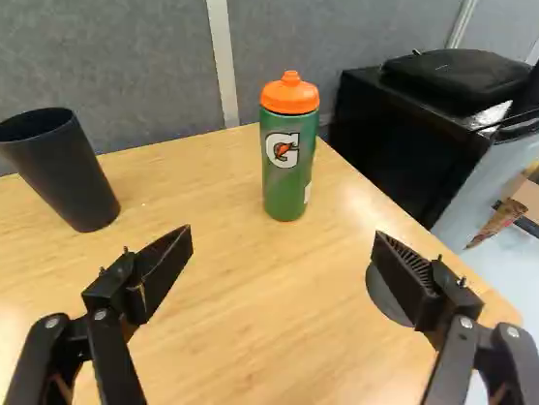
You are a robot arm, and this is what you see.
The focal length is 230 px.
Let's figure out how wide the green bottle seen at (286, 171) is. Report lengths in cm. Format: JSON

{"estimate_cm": 7.1}

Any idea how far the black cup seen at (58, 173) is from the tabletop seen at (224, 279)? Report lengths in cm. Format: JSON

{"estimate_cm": 24.1}

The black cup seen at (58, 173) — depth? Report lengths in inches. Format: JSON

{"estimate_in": 10.8}

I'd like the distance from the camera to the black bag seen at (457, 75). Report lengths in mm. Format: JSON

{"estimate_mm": 524}

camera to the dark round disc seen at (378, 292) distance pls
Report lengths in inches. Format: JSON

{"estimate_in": 11.4}

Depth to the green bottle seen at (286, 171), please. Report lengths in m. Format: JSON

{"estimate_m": 0.307}

